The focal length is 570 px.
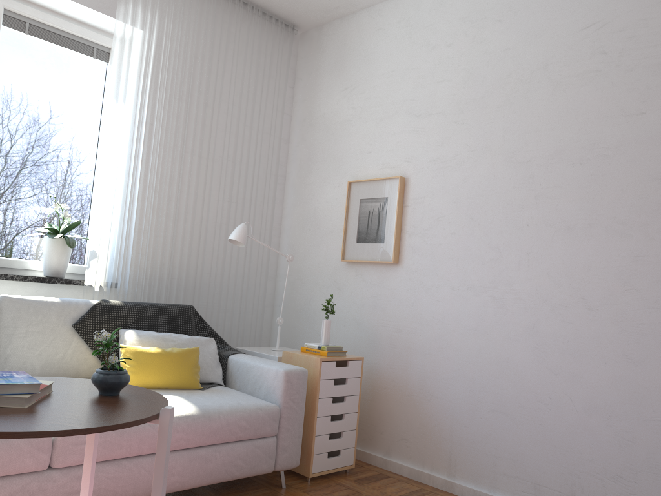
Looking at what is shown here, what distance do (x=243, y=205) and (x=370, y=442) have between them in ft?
5.69

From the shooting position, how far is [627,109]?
260cm

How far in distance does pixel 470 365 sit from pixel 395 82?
5.88 feet

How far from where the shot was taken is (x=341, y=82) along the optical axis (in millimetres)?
3939

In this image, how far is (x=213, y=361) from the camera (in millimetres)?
3017

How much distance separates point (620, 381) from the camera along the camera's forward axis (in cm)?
250

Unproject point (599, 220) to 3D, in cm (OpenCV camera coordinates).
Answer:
(124, -17, 264)

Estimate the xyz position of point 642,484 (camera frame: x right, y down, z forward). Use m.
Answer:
(1.31, 0.95, 2.40)

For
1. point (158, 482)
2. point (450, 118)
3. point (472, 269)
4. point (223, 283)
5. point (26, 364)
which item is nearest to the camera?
point (158, 482)

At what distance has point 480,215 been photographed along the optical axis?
307cm

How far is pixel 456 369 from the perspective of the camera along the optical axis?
3076 millimetres

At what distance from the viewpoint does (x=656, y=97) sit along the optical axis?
8.27 ft

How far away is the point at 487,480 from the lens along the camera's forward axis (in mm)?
2883

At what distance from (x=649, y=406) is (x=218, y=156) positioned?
277cm

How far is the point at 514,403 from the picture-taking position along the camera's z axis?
9.28 ft

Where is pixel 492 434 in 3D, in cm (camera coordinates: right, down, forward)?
(82, 89, 289)

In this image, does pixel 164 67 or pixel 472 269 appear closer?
pixel 472 269

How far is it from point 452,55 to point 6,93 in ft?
8.20

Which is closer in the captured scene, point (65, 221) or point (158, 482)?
point (158, 482)

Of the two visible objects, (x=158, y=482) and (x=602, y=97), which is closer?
(x=158, y=482)

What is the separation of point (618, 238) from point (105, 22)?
302 centimetres

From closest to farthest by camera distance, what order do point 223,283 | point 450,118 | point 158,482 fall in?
1. point 158,482
2. point 450,118
3. point 223,283

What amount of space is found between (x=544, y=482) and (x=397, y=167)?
1.90 m
